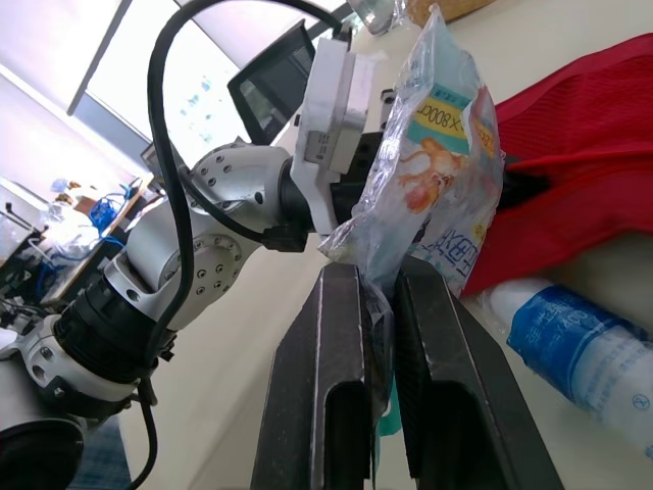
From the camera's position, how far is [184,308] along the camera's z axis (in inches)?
9.65

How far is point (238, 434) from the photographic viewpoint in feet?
0.94

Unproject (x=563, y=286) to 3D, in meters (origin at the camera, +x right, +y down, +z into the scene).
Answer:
(0.111, 0.019, 0.187)

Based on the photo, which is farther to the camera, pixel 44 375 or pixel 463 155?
pixel 44 375

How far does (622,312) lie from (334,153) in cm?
14.6

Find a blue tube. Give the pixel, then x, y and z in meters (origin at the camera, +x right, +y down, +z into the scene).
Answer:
(582, 347), at (0.099, 0.040, 0.153)

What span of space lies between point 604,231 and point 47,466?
13.14 inches

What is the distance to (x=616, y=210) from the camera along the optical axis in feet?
0.63

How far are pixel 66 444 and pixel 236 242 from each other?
15.9cm

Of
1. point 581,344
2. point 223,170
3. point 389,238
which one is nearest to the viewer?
point 389,238

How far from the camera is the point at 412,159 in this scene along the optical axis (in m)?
0.09

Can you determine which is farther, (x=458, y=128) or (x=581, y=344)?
(x=581, y=344)

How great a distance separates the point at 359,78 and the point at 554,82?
0.18 meters

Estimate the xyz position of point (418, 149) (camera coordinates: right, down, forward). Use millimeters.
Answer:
(20, -21, 87)

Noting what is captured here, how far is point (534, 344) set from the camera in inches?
6.76

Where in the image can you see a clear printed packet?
(434, 153)

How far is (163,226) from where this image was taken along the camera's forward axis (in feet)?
0.76

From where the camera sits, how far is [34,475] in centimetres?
22.9

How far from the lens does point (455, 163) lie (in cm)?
8.9
